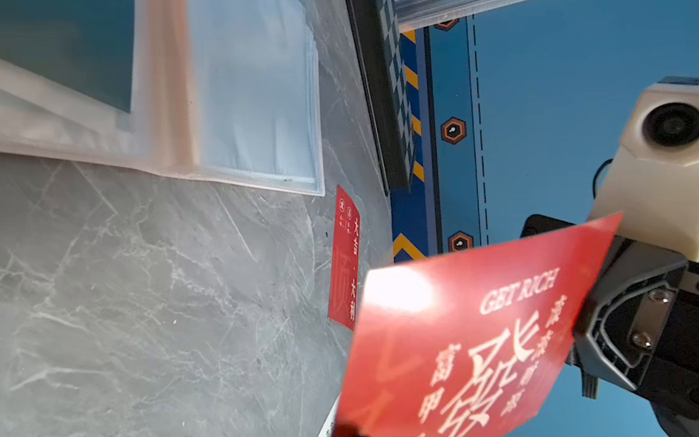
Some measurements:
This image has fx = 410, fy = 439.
the point at column 160, row 64 depth:
186 mm
the point at column 275, row 3 depth:
311 mm
the point at column 695, row 236 depth:
239 mm
